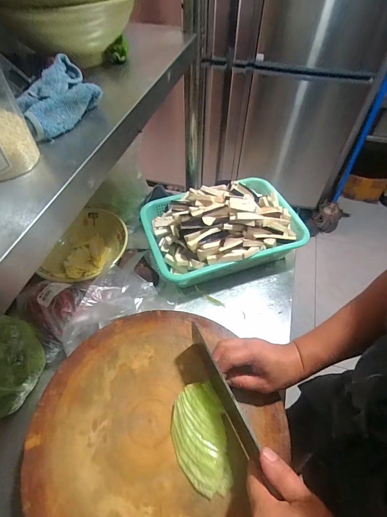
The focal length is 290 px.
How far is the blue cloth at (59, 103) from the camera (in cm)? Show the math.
Endpoints: (93, 83), (37, 142)
Physical size ≈ 8.9 cm
Size in the image = √((93 - 37)² + (142 - 83)²) = 81 px
Distance = focal length × physical size / size in the image = 290 × 8.9 / 81 = 31.9 cm
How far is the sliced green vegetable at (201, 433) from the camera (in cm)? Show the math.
Endpoints: (193, 382), (209, 499)
Physical size ≈ 16.5 cm
Size in the image = √((209 - 193)² + (499 - 382)²) = 118 px
Distance = focal length × physical size / size in the image = 290 × 16.5 / 118 = 40.6 cm
